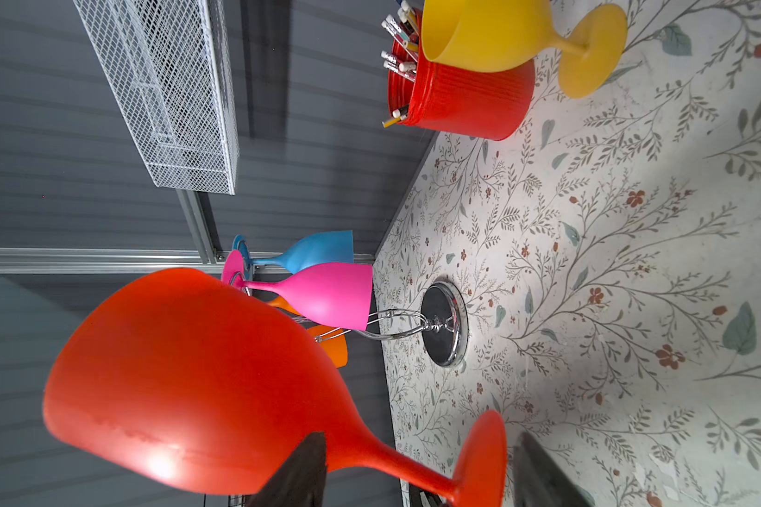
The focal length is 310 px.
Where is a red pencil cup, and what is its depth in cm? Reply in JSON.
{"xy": [455, 101], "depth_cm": 35.3}
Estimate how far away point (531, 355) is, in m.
0.387
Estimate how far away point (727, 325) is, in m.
0.217
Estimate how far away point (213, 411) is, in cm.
11.4
